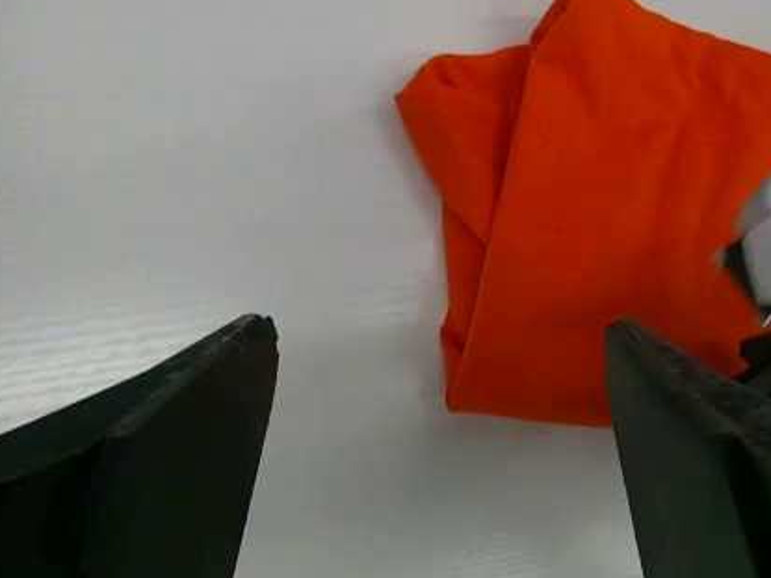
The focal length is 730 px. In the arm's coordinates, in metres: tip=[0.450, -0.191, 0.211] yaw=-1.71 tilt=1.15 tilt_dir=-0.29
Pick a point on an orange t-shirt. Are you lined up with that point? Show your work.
Orange t-shirt: pixel (612, 238)
Where the gripper would land, going straight down: (325, 380)
Offset right in the picture ≈ 0.129 m
Offset up in the picture ≈ 0.066 m
Picture right, in the arm's axes = (cos(yaw), sin(yaw)) = (cos(-1.71), sin(-1.71)) = (-0.139, -0.990)
Picture up, in the arm's axes = (-sin(yaw), cos(yaw)) = (0.990, -0.139)
Move = offset right × picture right + offset up × picture up = 0.129 × (-0.139, -0.990) + 0.066 × (0.990, -0.139) = (0.047, -0.137) m
Target = tip + move = (0.450, -0.191) + (0.047, -0.137) = (0.497, -0.328) m
Distance to move = √(0.047² + (-0.137)²) = 0.145 m
Lined up (within 0.02 m)? 0.145 ≥ 0.02, so no
